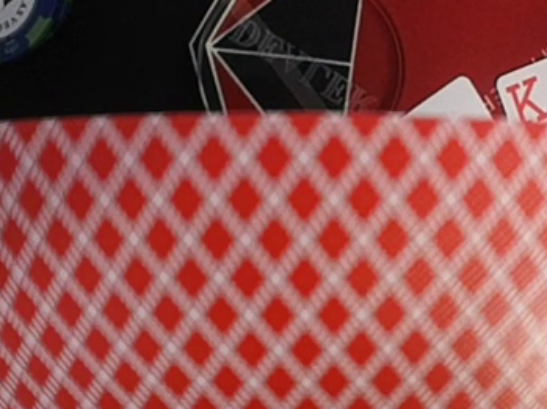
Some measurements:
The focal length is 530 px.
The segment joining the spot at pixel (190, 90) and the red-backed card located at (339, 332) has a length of 12.8 cm.
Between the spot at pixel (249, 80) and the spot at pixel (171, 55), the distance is 2.6 cm.
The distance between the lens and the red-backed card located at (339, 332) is 3.8 cm.
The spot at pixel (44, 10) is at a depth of 13.3 cm.
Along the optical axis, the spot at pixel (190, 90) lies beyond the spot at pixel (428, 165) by 12.0 cm.
